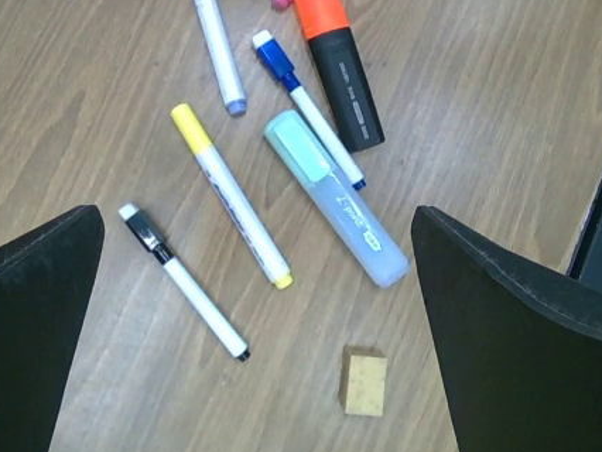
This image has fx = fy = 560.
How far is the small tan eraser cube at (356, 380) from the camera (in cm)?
32.6
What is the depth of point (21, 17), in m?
0.336
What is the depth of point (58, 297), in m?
0.122
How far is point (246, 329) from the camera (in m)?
0.322
